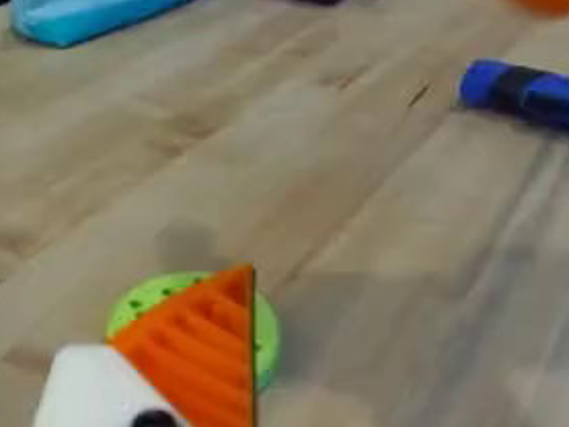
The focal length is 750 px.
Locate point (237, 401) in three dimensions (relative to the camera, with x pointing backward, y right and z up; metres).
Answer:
(-0.120, -0.008, -0.031)

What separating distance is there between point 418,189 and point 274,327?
20.1cm

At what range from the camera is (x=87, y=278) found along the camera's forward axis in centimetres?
42.7

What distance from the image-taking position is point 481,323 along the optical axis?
16.82 inches

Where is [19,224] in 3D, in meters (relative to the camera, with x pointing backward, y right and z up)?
(-0.463, -0.167, -0.007)

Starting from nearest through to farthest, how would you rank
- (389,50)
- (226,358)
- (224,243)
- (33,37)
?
(226,358)
(224,243)
(33,37)
(389,50)

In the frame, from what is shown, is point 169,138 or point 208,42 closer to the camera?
point 169,138

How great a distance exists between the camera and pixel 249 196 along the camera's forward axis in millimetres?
512

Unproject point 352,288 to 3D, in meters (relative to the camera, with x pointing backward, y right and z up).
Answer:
(-0.442, 0.040, -0.045)

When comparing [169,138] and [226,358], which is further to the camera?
[169,138]

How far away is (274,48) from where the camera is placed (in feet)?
2.352

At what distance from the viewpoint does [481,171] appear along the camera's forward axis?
565 mm

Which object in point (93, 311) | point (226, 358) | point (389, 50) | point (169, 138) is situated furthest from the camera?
point (389, 50)

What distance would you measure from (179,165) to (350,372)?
0.220 m

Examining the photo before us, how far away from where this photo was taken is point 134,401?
0.116m

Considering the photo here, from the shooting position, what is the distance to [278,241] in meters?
0.474

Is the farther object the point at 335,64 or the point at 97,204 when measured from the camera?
the point at 335,64

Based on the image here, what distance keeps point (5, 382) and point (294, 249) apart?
0.625ft

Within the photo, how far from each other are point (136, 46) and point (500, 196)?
14.12 inches

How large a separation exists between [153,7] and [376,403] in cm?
51.0

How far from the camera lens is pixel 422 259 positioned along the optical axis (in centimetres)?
47.1

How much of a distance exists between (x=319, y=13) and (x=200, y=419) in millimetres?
728

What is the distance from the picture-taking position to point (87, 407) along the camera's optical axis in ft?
0.377
